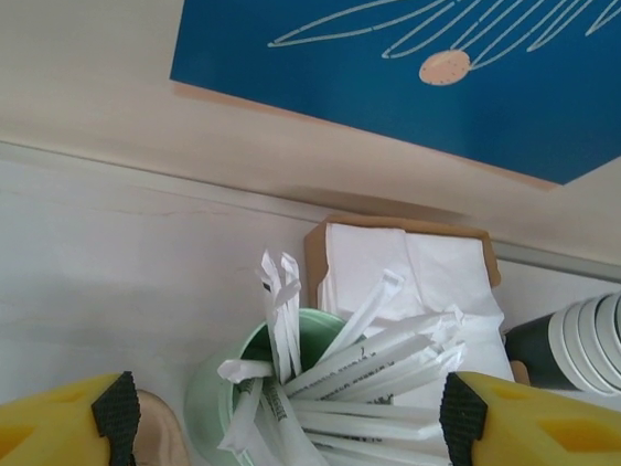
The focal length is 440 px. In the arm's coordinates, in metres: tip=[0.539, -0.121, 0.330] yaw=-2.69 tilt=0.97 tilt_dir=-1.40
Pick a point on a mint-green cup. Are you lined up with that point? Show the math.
Mint-green cup: pixel (210, 398)
Going straight down, the gripper lands at: (164, 430)
Gap right in the image ≈ 0.028 m
Gap up in the image ≈ 0.020 m
Image right, in the arm's axes = (cos(yaw), sin(yaw)) = (cos(-2.69), sin(-2.69)) = (-0.900, -0.436)
Image up, in the arm's axes = (-sin(yaw), cos(yaw)) = (0.436, -0.900)
Move = gap right · image right + gap up · image up = 0.028 · (-0.900, -0.436) + 0.020 · (0.436, -0.900) = (-0.016, -0.030) m
Goal = tip + move = (0.539, -0.121) + (-0.016, -0.030) = (0.523, -0.151) m
Distance to move = √((-0.016)² + (-0.030)²) = 0.034 m
Lined up (within 0.02 m)? 0.034 ≥ 0.02, so no
